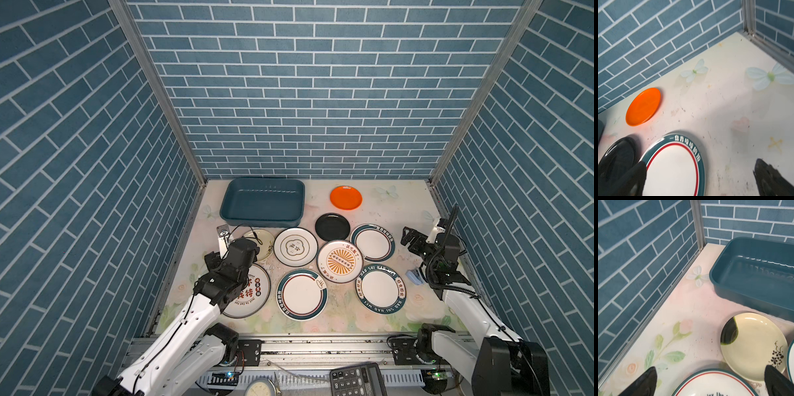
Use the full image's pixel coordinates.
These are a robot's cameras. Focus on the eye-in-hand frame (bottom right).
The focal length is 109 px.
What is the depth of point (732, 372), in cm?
24.9
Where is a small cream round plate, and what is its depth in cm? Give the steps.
Location: (752, 346)
Edge pixels: (725, 360), (781, 332)
Apparent span = √((781 − 725)² + (360 − 332)²) = 63 px
Physical span ≈ 15.5 cm
Depth = focal length × physical span ÷ apparent span = 109 × 15.5 ÷ 63 = 26.8 cm
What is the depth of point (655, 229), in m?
0.346
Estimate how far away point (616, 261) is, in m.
0.276
